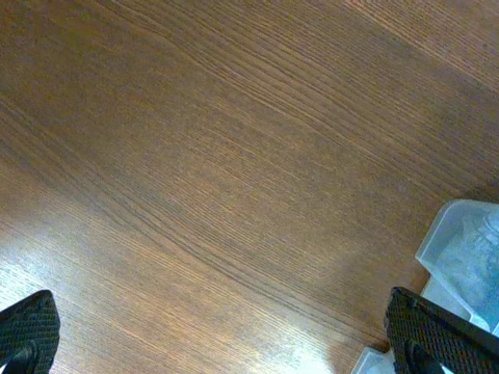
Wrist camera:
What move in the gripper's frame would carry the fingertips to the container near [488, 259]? 7.6 inches to the right, 3.2 inches down, 5.0 inches forward
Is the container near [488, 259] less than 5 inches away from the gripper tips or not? nope
